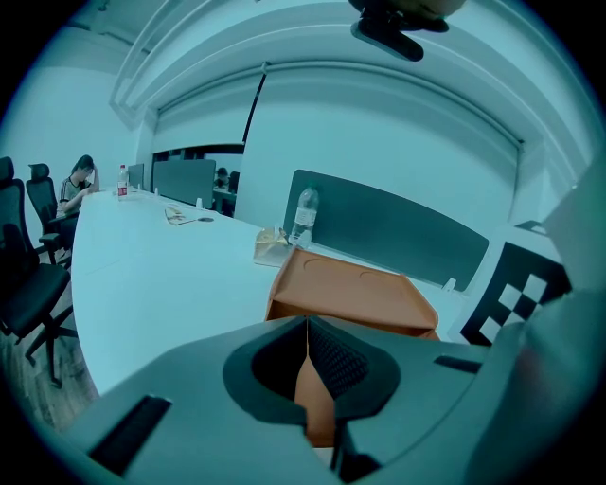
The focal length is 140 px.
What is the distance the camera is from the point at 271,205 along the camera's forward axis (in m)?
0.867

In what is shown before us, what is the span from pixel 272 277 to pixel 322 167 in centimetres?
65.7

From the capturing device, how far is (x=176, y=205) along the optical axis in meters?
0.662

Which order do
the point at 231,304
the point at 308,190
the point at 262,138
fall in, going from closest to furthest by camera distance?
1. the point at 231,304
2. the point at 308,190
3. the point at 262,138

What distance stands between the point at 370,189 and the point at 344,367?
490 millimetres

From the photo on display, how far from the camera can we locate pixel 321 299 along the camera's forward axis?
7.15 inches

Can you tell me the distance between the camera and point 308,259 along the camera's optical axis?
0.280 metres

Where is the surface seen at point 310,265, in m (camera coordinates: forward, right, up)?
(0.259, 0.010, -0.040)

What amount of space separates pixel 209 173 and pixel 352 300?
80.8cm

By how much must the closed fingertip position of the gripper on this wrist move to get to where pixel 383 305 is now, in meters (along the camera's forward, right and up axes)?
(0.084, 0.113, -0.041)

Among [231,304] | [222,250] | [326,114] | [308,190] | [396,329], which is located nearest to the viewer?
[396,329]

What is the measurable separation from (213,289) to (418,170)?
0.948 m

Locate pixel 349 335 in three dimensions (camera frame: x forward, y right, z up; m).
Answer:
(0.071, 0.025, -0.051)

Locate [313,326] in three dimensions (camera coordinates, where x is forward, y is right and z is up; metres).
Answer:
(0.095, 0.007, -0.059)

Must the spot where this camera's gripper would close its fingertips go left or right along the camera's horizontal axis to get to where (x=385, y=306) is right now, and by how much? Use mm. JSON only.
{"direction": "right", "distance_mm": 116}

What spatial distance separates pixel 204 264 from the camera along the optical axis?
11.56 inches

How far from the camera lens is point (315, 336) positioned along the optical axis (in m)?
0.092

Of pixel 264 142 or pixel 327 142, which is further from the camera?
pixel 264 142

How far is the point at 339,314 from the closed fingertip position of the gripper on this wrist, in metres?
0.072

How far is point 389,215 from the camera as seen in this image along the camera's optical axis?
443 millimetres

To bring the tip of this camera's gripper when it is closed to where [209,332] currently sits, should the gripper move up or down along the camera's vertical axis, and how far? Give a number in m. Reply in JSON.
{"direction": "down", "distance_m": 0.071}

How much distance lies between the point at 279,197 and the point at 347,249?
533 mm

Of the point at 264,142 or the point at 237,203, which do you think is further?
the point at 237,203

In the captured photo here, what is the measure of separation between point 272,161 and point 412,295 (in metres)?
0.915

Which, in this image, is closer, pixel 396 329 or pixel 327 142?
pixel 396 329

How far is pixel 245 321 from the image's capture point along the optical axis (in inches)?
7.78

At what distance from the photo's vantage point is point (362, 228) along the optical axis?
1.590 ft
